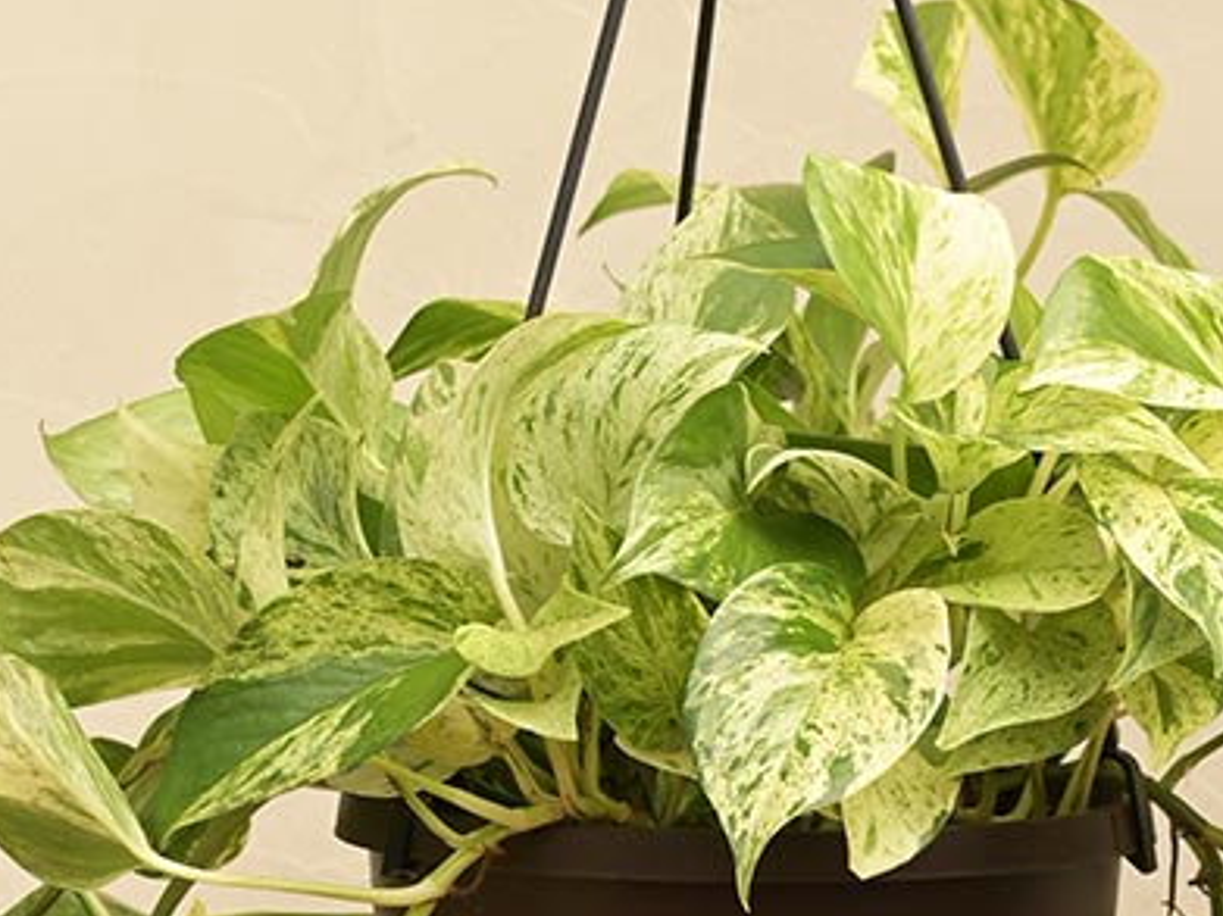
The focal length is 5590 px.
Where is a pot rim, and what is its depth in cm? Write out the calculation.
Location: (777, 864)
Endpoints: (342, 836), (1149, 855)
Apparent size = sqrt((1149 - 342)^2 + (855 - 836)^2) = 807 px
Actual size ≈ 18.4 cm
Depth = focal length * actual size / apparent size = 5590 * 18.4 / 807 = 127.5 cm
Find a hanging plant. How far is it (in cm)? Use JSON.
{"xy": [733, 880], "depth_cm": 127.3}
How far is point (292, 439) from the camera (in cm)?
129.5
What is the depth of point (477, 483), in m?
1.261
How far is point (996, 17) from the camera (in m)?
1.412
